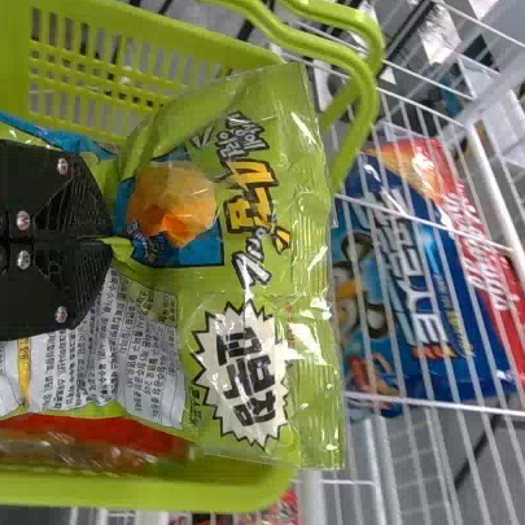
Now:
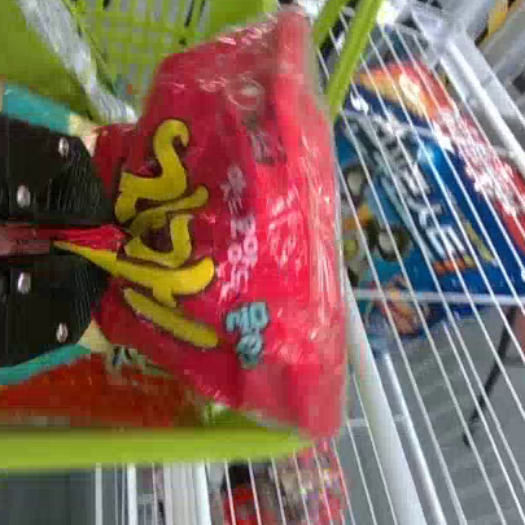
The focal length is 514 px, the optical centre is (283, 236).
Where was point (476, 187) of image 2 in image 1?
[468, 278]
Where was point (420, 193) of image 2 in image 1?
[412, 277]
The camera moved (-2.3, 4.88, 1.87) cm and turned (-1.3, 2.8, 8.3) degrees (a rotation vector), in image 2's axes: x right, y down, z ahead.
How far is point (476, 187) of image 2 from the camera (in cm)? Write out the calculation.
Same point in image 1: (468, 278)
Lens distortion: small
Corrected for the turn = (468, 278) rotated by (1.3, -2.8, -8.3) degrees = (443, 241)
Shift in y = 241 − 187 = 54 px
Pixels from centre = 241 − 236 = 5 px
Depth = (focal length × move down − pixels from centre × move ahead) / shift = (514 × 4.88 − 5 × 1.87) / 54 = (2508.32 − 9.35) / 54 = 2498.97 / 54 = 46.3 cm
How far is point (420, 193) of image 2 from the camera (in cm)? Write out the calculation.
Same point in image 1: (412, 277)
Lens distortion: small
Corrected for the turn = (412, 277) rotated by (1.3, -2.8, -8.3) degrees = (389, 248)
Shift in y = 248 − 193 = 55 px
Pixels from centre = 248 − 236 = 12 px
Depth = (focal length × move down − pixels from centre × move ahead) / shift = (514 × 4.88 − 12 × 1.87) / 55 = (2508.32 − 22.44) / 55 = 2485.88 / 55 = 45.2 cm
